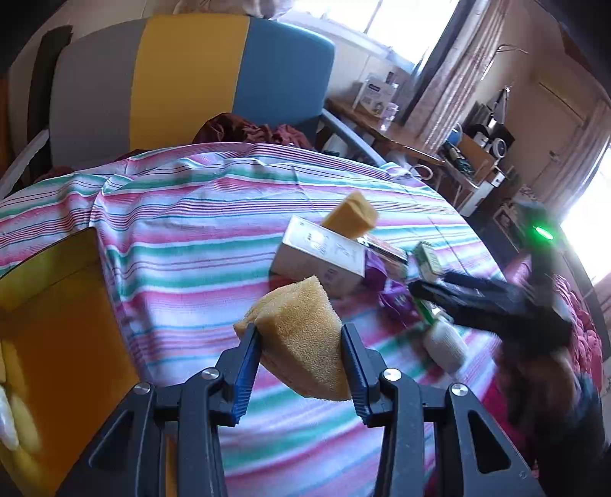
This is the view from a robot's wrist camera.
[request] Give the pixel coordinates of a yellow sponge.
[reply] (296, 337)
[request] Point to the striped cloth, then give the depth in cm.
[reply] (191, 229), 26.8 cm
[request] Locate a cluttered side table and estimate the distance from the camera (cm).
[reply] (382, 126), 93.6 cm
[request] What's the depth of the spot at (208, 93) in this frame? (in cm) Number only.
[reply] 59.7
